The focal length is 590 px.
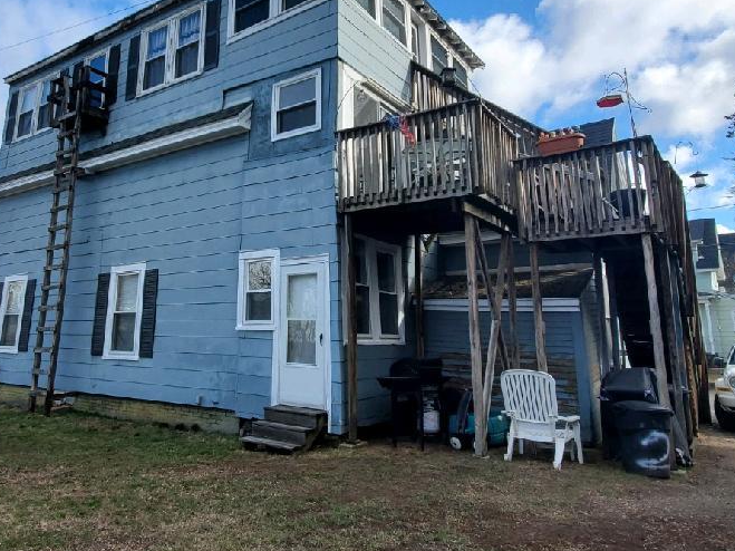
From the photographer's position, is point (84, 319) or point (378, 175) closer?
point (378, 175)

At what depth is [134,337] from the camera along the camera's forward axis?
10663 mm

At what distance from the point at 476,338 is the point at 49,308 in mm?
8534

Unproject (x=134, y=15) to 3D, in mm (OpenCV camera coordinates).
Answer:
(-4938, -5505, 11316)

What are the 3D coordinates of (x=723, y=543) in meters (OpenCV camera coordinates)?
(2.61, 1.94, 5.26)

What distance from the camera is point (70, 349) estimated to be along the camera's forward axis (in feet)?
37.7

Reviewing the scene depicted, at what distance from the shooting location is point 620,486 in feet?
23.0

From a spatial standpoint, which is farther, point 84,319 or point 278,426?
point 84,319

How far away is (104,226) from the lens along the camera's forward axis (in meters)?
11.2

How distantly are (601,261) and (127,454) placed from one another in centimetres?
769

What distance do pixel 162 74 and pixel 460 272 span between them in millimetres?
7187

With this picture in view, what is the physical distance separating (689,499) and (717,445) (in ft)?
12.8

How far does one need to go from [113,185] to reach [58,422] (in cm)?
447

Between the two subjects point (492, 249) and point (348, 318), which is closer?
point (348, 318)

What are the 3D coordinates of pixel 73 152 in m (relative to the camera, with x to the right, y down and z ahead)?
(-6.20, -2.58, 11.46)

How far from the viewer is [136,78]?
1155 cm

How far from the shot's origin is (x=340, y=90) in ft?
29.6

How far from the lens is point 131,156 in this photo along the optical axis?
35.0 feet

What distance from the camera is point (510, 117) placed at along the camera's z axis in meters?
13.5

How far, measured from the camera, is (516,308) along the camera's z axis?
10003mm

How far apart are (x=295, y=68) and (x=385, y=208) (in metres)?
2.97
